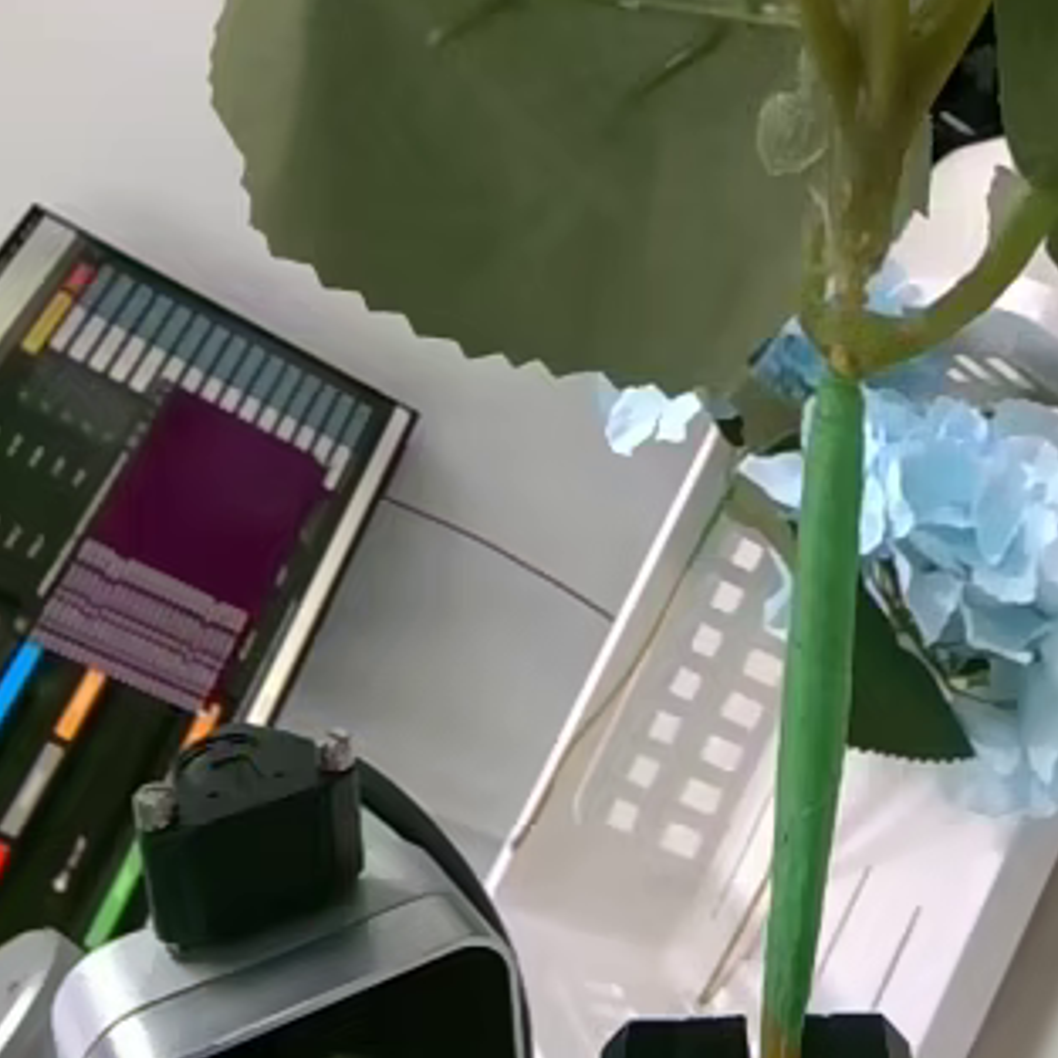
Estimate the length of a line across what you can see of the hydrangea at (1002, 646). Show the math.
Physical size ≈ 15.0 cm
Edge pixels: (1002, 403), (1002, 809)
Apparent size = 809 − 403 = 406 px
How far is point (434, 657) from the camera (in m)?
2.10
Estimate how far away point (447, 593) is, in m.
2.10
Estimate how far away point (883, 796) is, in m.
0.60
